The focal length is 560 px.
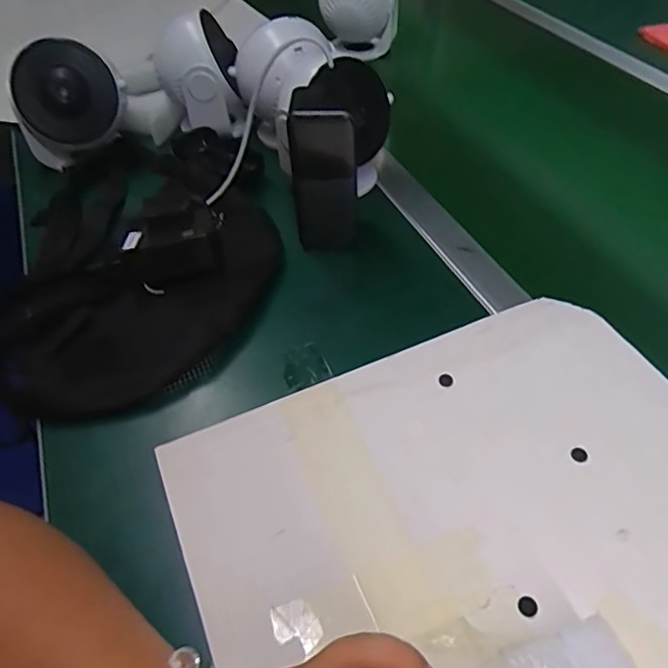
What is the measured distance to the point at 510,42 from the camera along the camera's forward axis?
155.2 cm

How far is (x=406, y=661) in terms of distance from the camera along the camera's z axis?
0.650ft

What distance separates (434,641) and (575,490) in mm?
130

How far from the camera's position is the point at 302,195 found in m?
0.487

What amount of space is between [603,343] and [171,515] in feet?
1.082

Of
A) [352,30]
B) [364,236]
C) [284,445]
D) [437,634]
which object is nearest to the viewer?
[437,634]

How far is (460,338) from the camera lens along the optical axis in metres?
0.438

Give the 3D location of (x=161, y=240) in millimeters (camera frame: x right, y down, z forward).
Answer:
(-145, -79, 480)

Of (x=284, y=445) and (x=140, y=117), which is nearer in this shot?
(x=284, y=445)

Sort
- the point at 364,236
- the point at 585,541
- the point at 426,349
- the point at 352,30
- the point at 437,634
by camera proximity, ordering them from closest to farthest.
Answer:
1. the point at 437,634
2. the point at 585,541
3. the point at 426,349
4. the point at 364,236
5. the point at 352,30

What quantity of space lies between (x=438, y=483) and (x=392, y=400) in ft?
0.231

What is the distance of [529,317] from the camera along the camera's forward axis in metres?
0.450

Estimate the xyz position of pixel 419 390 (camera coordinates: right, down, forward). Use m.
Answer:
(0.062, 0.041, 0.406)

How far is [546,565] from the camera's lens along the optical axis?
1.042 ft

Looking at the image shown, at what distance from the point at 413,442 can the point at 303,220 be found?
0.759 feet

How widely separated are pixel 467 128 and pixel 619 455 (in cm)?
151.7

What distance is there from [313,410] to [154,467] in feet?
0.367

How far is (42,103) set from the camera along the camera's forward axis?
57.7 centimetres

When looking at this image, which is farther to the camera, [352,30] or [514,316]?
[352,30]

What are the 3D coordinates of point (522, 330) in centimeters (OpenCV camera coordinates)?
(15.0, -0.3, 44.1)

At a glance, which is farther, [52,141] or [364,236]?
[52,141]

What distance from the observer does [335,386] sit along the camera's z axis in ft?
1.351

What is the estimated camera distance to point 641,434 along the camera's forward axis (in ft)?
1.213
